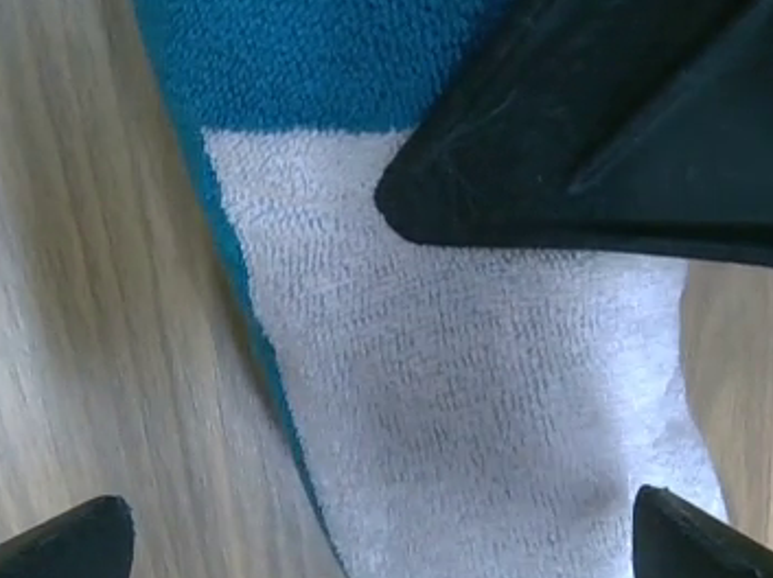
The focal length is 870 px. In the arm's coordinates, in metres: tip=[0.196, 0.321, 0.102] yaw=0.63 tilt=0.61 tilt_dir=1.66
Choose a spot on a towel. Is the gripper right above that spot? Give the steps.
Towel: pixel (480, 403)
Spot straight below the gripper: (326, 436)
Gap right in the picture ~ 0.025 m
Gap up in the picture ~ 0.012 m
Picture right, in the arm's axes = (cos(yaw), sin(yaw)) = (cos(0.63), sin(0.63)) = (0.808, 0.589)
Picture up, in the arm's axes = (-sin(yaw), cos(yaw)) = (-0.589, 0.808)
Move = gap right * picture right + gap up * picture up = 0.025 * (0.808, 0.589) + 0.012 * (-0.589, 0.808) = (0.013, 0.024) m
Goal = tip + move = (0.196, 0.321) + (0.013, 0.024) = (0.209, 0.345) m
Length of the move = sqrt(0.013**2 + 0.024**2) = 0.027 m
Lined up (within 0.02 m)? 0.027 >= 0.02, so no
